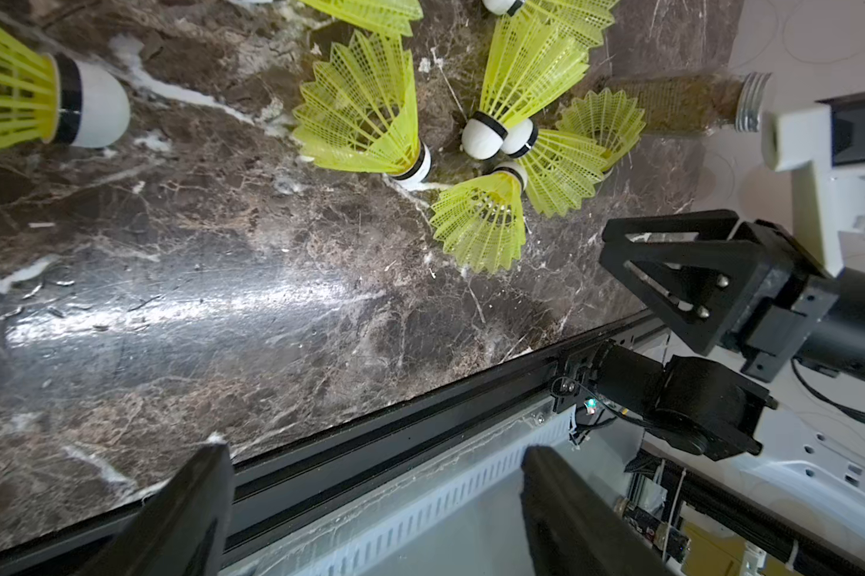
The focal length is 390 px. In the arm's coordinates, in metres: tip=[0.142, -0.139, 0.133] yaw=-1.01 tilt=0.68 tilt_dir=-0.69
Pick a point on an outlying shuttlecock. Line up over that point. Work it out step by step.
Outlying shuttlecock: at (476, 219)
Going straight down, the gripper lands at: (216, 293)
Error right in the image: about 0.167 m
Error up in the image: about 0.014 m
Image right, in the arm's axes = (cos(yaw), sin(yaw)) = (cos(-1.01), sin(-1.01)) = (0.532, -0.847)
Image up, in the arm's axes = (-sin(yaw), cos(yaw)) = (0.847, 0.532)
Move = error right * image right + error up * image up = 0.167 * (0.532, -0.847) + 0.014 * (0.847, 0.532) = (0.101, -0.134) m
Goal = tip + move = (0.142, -0.139) + (0.101, -0.134) = (0.243, -0.273) m
Distance to move = sqrt(0.101^2 + (-0.134)^2) = 0.168 m
Lined up before the move (within 0.02 m)? 0.168 >= 0.02, so no
